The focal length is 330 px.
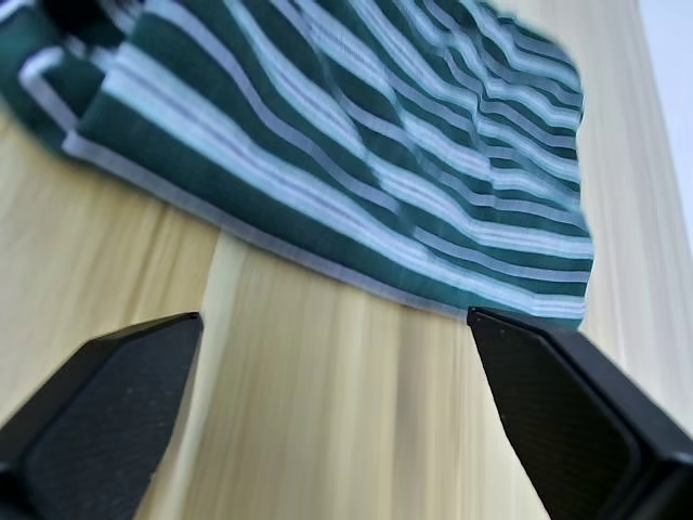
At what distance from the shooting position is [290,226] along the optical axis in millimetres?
121

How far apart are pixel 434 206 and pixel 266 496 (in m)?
0.141

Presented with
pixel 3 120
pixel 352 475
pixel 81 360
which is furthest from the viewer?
pixel 352 475

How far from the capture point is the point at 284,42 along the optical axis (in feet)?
0.407

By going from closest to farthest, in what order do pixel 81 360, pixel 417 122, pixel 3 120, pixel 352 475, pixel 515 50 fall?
pixel 81 360, pixel 3 120, pixel 352 475, pixel 417 122, pixel 515 50

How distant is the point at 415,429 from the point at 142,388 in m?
0.113

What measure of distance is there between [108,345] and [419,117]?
0.554 feet

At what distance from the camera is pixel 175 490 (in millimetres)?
95

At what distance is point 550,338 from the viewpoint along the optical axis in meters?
0.065

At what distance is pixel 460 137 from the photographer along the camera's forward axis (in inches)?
7.47

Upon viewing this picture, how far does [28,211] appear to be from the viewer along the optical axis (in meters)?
0.086

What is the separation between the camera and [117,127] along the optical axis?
92 mm

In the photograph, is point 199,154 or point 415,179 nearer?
point 199,154

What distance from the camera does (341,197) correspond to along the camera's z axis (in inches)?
5.22

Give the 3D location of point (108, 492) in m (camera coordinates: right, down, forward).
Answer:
(-0.044, 0.039, 0.060)

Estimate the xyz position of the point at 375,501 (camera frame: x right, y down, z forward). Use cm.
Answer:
(1.2, 8.7, 12.9)

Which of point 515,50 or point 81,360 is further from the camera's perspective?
point 515,50

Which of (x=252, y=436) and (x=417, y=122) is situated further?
(x=417, y=122)

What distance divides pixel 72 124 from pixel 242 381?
0.089 meters

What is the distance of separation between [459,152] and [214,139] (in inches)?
5.40

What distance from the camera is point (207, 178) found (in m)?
0.106

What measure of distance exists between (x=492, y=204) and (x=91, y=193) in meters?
0.188

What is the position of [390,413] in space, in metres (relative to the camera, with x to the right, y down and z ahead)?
(0.019, 0.057, 0.139)
